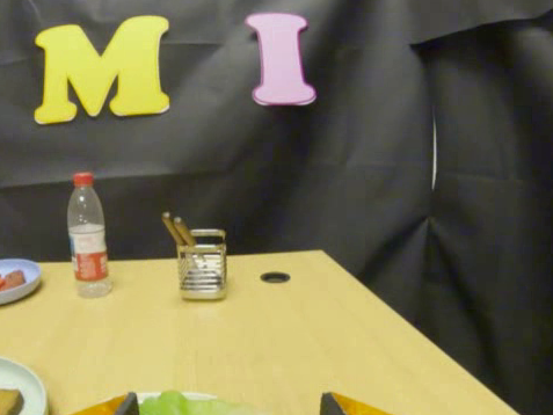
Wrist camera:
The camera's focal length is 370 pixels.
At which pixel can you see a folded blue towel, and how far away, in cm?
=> I don't see the folded blue towel anywhere in the frame.
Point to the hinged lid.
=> I don't see the hinged lid anywhere in the frame.
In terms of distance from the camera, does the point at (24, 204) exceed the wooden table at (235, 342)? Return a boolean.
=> true
